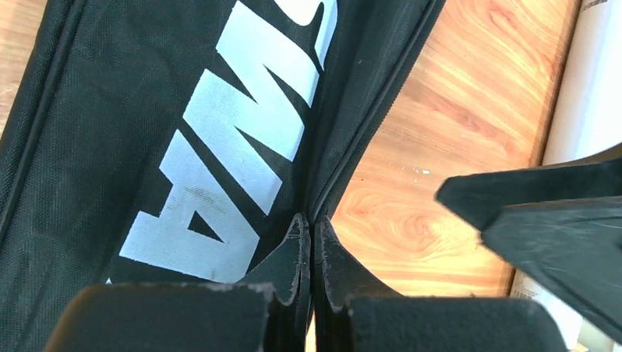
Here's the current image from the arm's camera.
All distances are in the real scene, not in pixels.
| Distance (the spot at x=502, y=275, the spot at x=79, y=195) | 39 cm. |
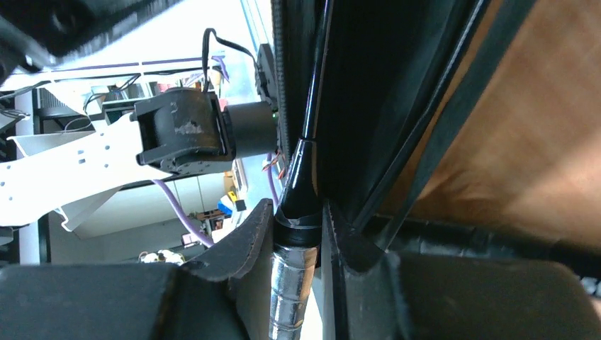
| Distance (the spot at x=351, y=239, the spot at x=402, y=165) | 8 cm. |
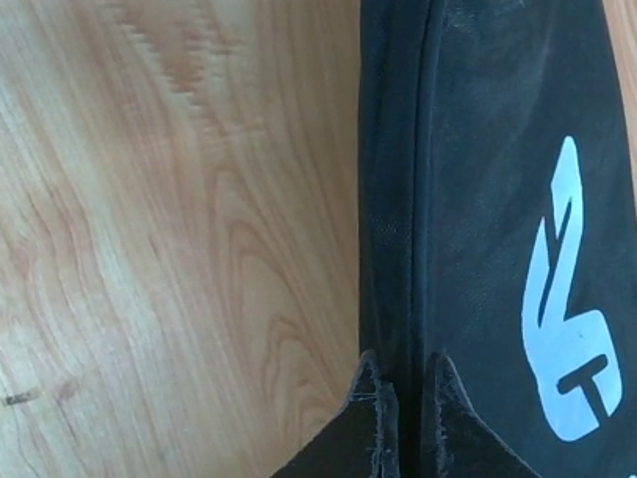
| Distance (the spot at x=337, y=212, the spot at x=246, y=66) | 6 cm. |
